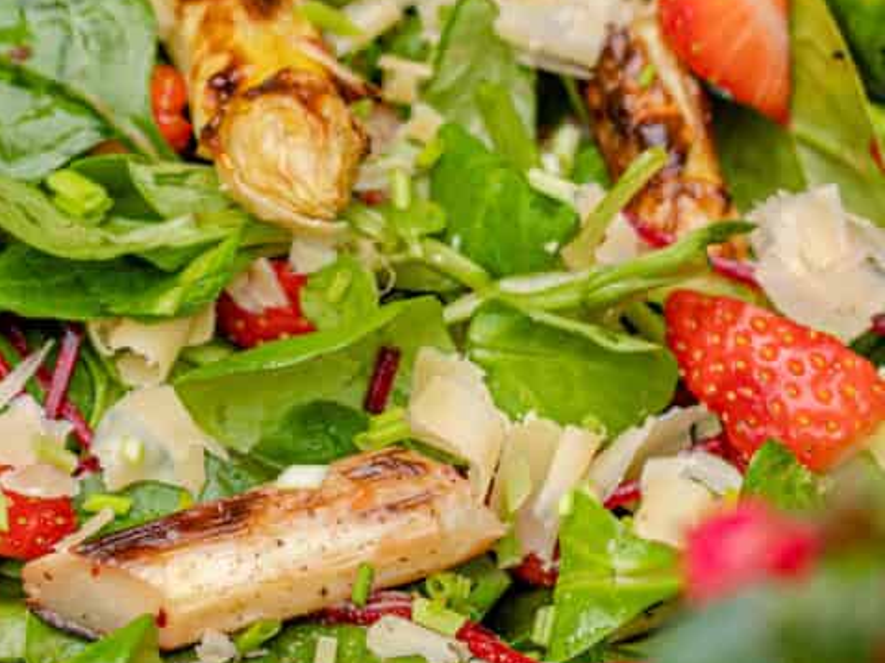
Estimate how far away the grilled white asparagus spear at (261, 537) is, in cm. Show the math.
Endpoints: (41, 619), (476, 492)
Real span ≈ 6.1 cm
Span in the image = √((476 − 41)² + (619 − 492)²) = 453 px
Focal length ≈ 5510 px
Distance = focal length × real span / span in the image = 5510 × 6.1 / 453 = 74.2 cm
